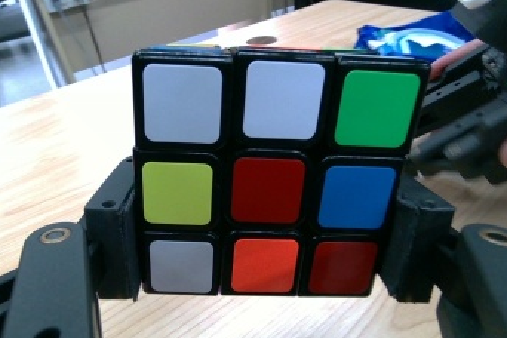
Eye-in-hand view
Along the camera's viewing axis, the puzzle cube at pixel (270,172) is 7.6 centimeters out.
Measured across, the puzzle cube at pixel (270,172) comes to 6.2 centimeters.
